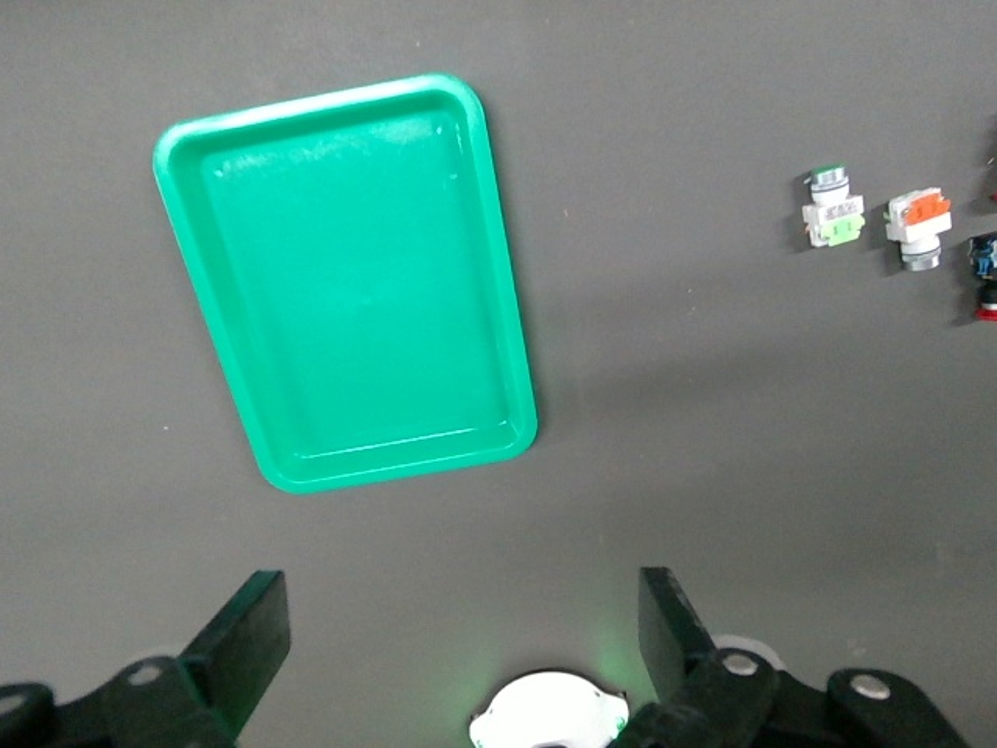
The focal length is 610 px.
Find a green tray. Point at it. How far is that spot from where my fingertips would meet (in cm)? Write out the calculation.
Where the fingertips would meet: pixel (465, 609), depth ≈ 16.4 cm
Green tray: pixel (337, 217), depth ≈ 51.2 cm
Ahead = object depth − fingertip depth = 51.2 − 16.4 = 34.8 cm
Right of the fingertips ≈ -13.1 cm
Down from the fingertips ≈ -20.1 cm
Total distance = √(ahead² + right² + down²) = √(34.8² + (-13.1)² + (-20.1)²) = 42.3 cm
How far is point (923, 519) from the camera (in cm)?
62.9
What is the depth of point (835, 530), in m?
0.63
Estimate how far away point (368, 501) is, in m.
0.61
